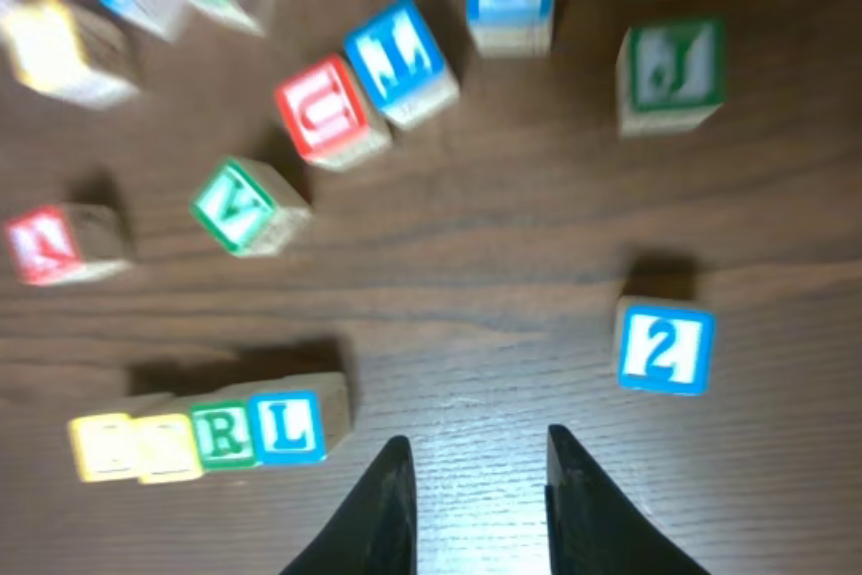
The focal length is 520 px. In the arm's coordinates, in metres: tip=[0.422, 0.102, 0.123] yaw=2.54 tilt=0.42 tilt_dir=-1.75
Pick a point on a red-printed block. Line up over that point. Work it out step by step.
Red-printed block: pixel (45, 254)
Where the gripper would land: (520, 353)
Error right in the image ≈ -0.207 m
Error up in the image ≈ 0.041 m
Image right, in the arm's axes = (cos(yaw), sin(yaw)) = (cos(2.54), sin(2.54)) = (-0.824, 0.566)
Image up, in the arm's axes = (-sin(yaw), cos(yaw)) = (-0.566, -0.824)
Move = error right × image right + error up × image up = -0.207 × (-0.824, 0.566) + 0.041 × (-0.566, -0.824) = (0.147, -0.151) m
New position = tip + move = (0.422, 0.102) + (0.147, -0.151) = (0.569, -0.049) m
Length of the move = √(0.147² + (-0.151)²) = 0.211 m
Lined up before moving (within 0.02 m)? 0.211 ≥ 0.02, so no
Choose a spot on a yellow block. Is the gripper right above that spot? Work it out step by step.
Yellow block: pixel (166, 444)
Where the gripper would land: (520, 353)
Error right in the image ≈ -0.151 m
Error up in the image ≈ -0.042 m
Image right, in the arm's axes = (cos(yaw), sin(yaw)) = (cos(2.54), sin(2.54)) = (-0.824, 0.566)
Image up, in the arm's axes = (-sin(yaw), cos(yaw)) = (-0.566, -0.824)
Move = error right × image right + error up × image up = -0.151 × (-0.824, 0.566) + (-0.042) × (-0.566, -0.824) = (0.148, -0.051) m
New position = tip + move = (0.422, 0.102) + (0.148, -0.051) = (0.570, 0.051) m
Length of the move = √(0.148² + (-0.051)²) = 0.157 m
Lined up (within 0.02 m)? 0.157 ≥ 0.02, so no
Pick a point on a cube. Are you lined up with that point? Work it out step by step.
Cube: pixel (339, 133)
Where the gripper would land: (520, 353)
Error right in the image ≈ -0.067 m
Error up in the image ≈ 0.087 m
Image right, in the arm's axes = (cos(yaw), sin(yaw)) = (cos(2.54), sin(2.54)) = (-0.824, 0.566)
Image up, in the arm's axes = (-sin(yaw), cos(yaw)) = (-0.566, -0.824)
Move = error right × image right + error up × image up = -0.067 × (-0.824, 0.566) + 0.087 × (-0.566, -0.824) = (0.006, -0.110) m
New position = tip + move = (0.422, 0.102) + (0.006, -0.110) = (0.428, -0.008) m
Length of the move = √(0.006² + (-0.110)²) = 0.110 m
Lined up (within 0.02 m)? 0.110 ≥ 0.02, so no
